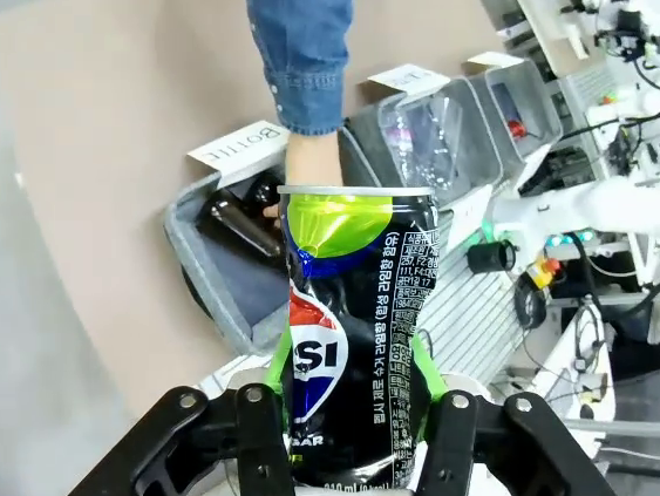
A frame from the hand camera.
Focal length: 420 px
Tell me the distance from the viewpoint to point [262, 463].
approximately 8.8 centimetres
Where along the depth axis is the dark drink can, counting from the camera?
approximately 12.4 centimetres
